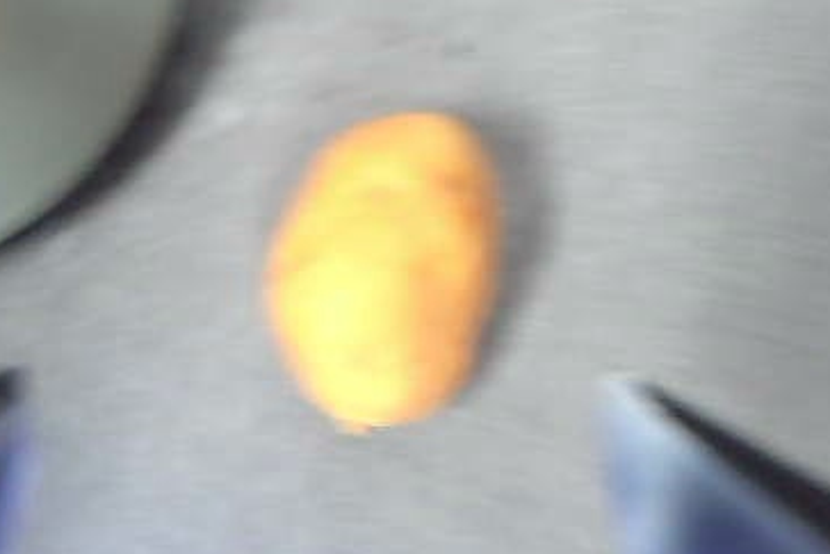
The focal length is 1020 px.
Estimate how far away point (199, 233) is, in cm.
37.0
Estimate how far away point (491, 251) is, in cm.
29.6
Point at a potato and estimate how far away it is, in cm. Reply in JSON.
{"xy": [386, 242], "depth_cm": 28.6}
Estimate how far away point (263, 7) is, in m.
0.391
